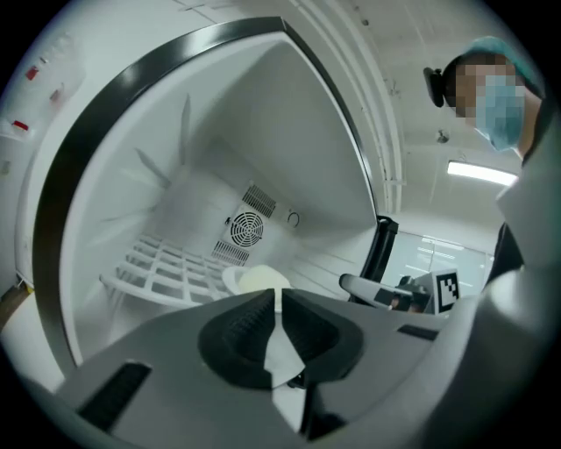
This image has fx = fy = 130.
Say which is nearer to the lens: the point at (166, 267) or the point at (251, 200). point at (166, 267)
Which of these is closer to the viewer: the point at (265, 245) or the point at (306, 150)? point at (306, 150)
What's the z-distance of the point at (259, 118) from the camera in inches? Just the number. 6.1
